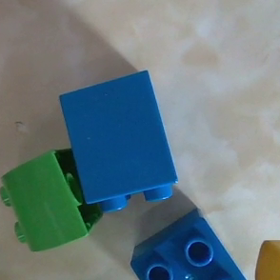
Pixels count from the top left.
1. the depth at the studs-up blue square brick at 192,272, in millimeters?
135 millimeters
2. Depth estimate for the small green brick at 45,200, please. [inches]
5.0 inches
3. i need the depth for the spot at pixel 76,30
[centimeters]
15.7 centimeters
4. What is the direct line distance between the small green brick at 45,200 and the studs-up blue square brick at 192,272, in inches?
2.2 inches
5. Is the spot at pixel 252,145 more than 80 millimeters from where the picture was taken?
yes
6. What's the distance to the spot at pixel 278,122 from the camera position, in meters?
0.153 meters
